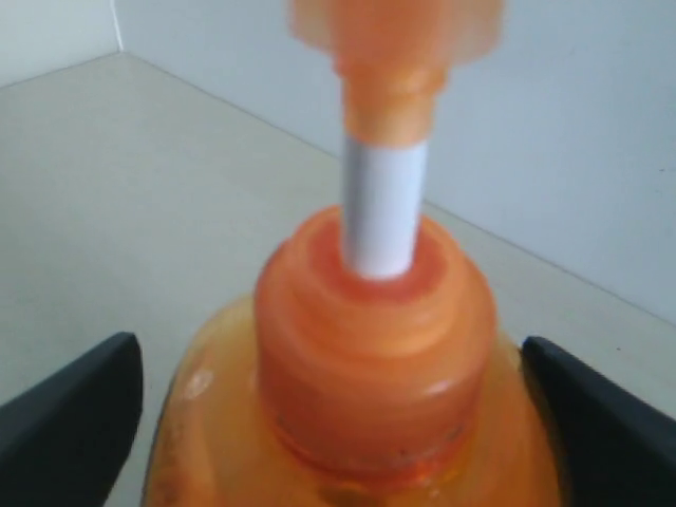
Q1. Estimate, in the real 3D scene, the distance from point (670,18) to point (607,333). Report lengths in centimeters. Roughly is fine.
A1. 21

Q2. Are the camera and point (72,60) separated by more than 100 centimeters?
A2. No

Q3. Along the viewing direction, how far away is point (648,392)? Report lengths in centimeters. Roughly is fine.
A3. 35

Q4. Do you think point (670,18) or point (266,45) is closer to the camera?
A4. point (670,18)

